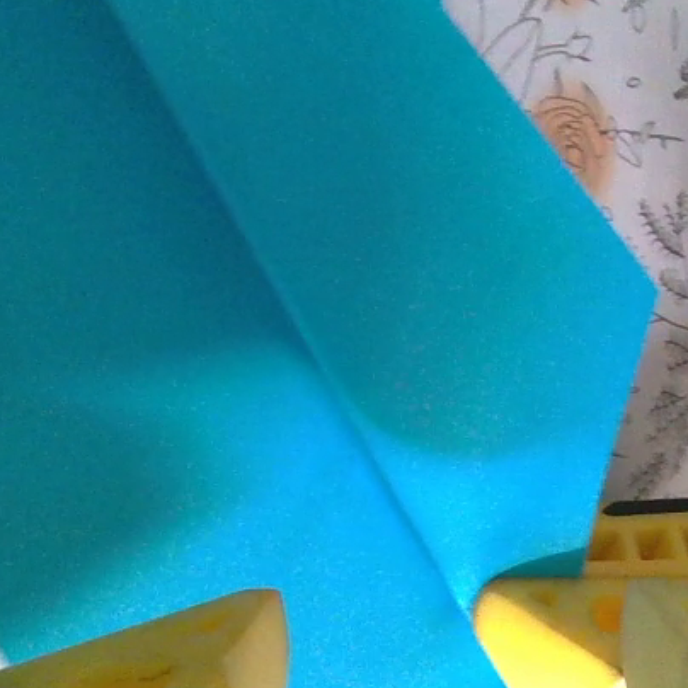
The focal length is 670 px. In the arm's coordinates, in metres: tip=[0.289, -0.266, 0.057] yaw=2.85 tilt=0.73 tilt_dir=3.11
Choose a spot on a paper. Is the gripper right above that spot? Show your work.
Paper: pixel (232, 305)
Spot straight below the gripper: (318, 520)
Gap right in the image ≈ -0.012 m
Gap up in the image ≈ 0.041 m
Image right, in the arm's axes = (cos(yaw), sin(yaw)) = (cos(2.85), sin(2.85)) = (-0.958, 0.287)
Image up, in the arm's axes = (-sin(yaw), cos(yaw)) = (-0.287, -0.958)
Move = gap right * image right + gap up * image up = -0.012 * (-0.958, 0.287) + 0.041 * (-0.287, -0.958) = (0.000, -0.043) m
New position = tip + move = (0.289, -0.266) + (0.000, -0.043) = (0.289, -0.309) m
Length of the move = sqrt(0.000^2 + (-0.043)^2) = 0.043 m
Lined up (within 0.02 m)? 0.043 >= 0.02, so no
